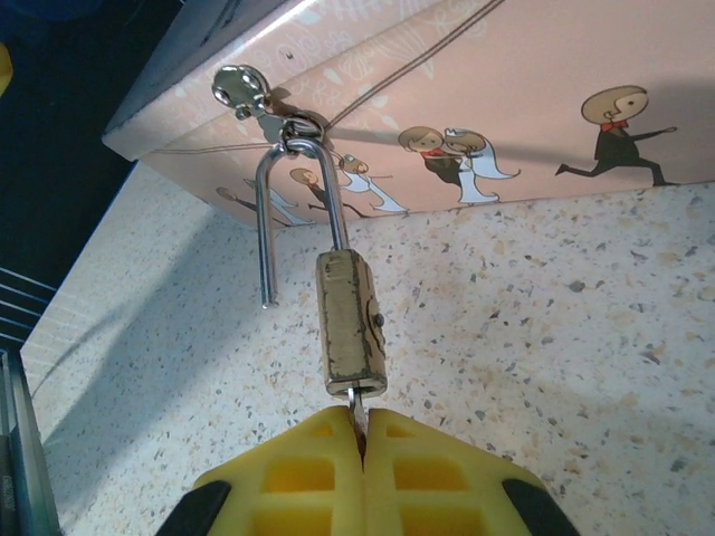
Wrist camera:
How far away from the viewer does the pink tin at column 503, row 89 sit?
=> 3.8 inches
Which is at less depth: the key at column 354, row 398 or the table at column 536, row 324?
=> the key
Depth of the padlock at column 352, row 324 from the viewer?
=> 3.3 inches
